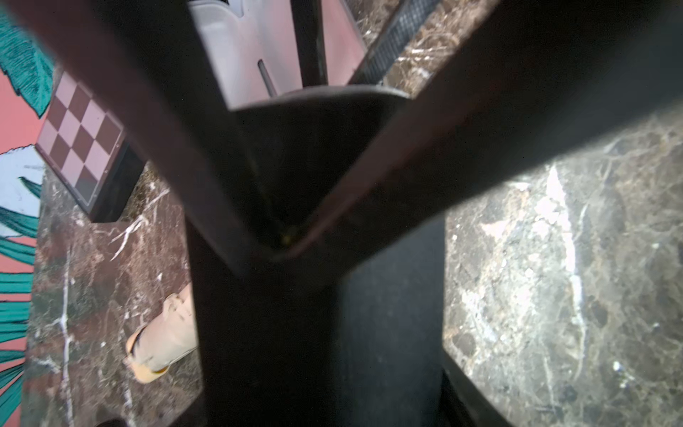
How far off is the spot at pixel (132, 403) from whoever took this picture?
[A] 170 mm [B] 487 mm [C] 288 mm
C
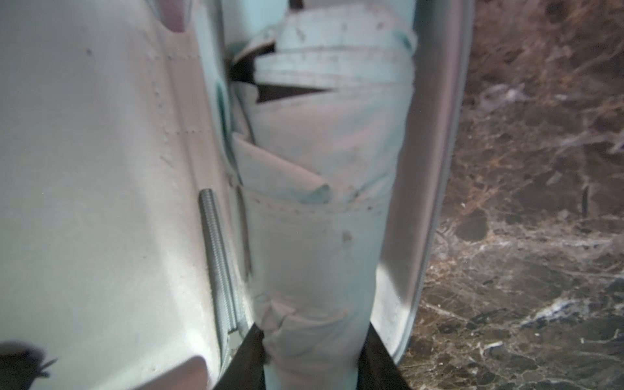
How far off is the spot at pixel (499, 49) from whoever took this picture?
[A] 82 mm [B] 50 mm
A
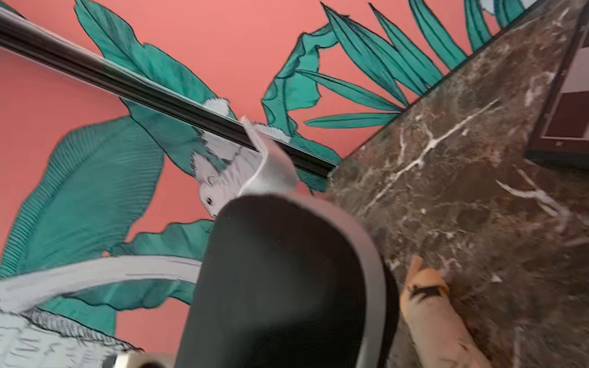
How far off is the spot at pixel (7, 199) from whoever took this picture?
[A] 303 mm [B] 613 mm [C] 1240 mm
B
